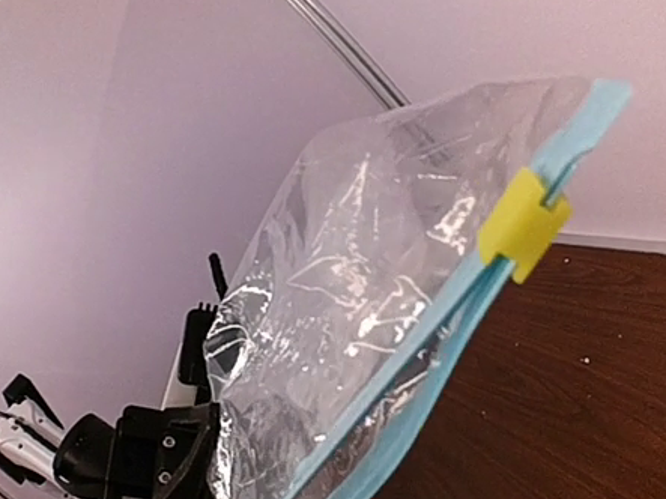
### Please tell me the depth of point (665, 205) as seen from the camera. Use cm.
The depth is 53.0 centimeters.

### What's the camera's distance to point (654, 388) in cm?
Somewhere near 41.9 centimeters.

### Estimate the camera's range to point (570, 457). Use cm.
That's 43.6 centimeters.

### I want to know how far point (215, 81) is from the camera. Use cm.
Depth: 80.6 centimeters.

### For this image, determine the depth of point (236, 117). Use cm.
Estimated at 81.8 centimeters.

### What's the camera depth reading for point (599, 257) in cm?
Looks like 64.5 centimeters.

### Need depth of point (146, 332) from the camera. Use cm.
Approximately 78.9 centimeters.

